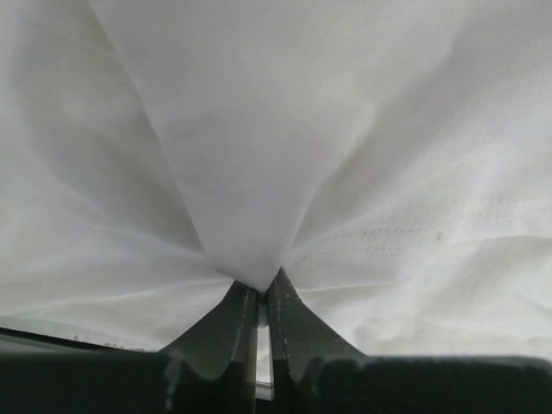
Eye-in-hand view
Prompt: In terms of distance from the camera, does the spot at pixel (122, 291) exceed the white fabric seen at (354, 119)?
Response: yes

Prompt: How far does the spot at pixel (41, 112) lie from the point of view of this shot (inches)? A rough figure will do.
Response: 5 inches

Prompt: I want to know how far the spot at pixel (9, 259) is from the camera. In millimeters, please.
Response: 136 millimeters

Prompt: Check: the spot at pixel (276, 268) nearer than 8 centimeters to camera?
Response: no

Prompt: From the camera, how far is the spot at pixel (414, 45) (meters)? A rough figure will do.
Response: 0.11 meters

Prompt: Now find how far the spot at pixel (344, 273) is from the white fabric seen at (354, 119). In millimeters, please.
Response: 51 millimeters

